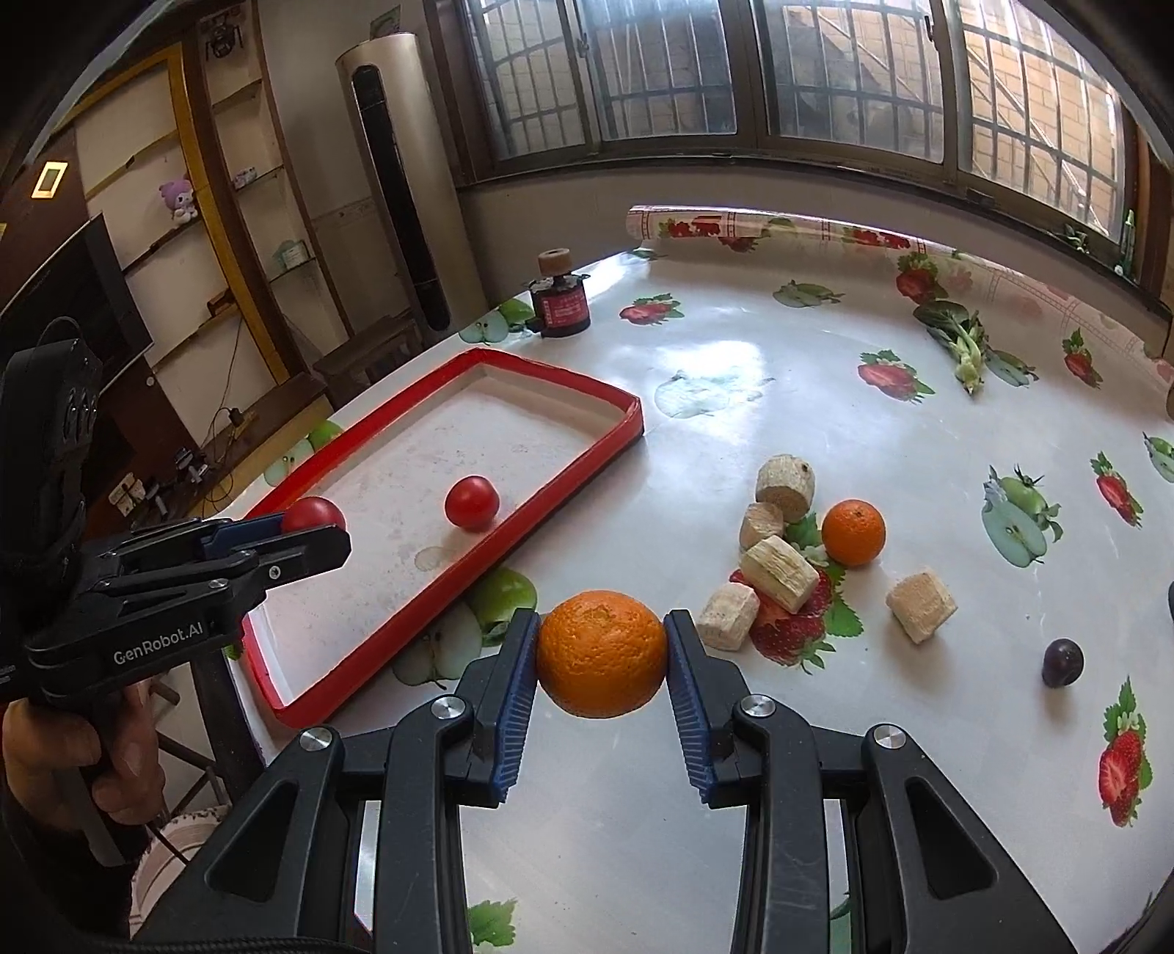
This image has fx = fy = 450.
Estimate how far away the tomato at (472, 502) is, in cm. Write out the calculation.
Real span ≈ 3.4 cm
Edge pixels: (460, 527), (485, 477)
Apparent span = sqrt((485 - 460)^2 + (527 - 477)^2) = 56 px
Distance = focal length * real span / apparent span = 450 * 3.4 / 56 = 27.3 cm
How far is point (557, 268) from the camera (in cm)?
40.8
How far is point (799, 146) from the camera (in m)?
0.943
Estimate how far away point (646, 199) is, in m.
1.310
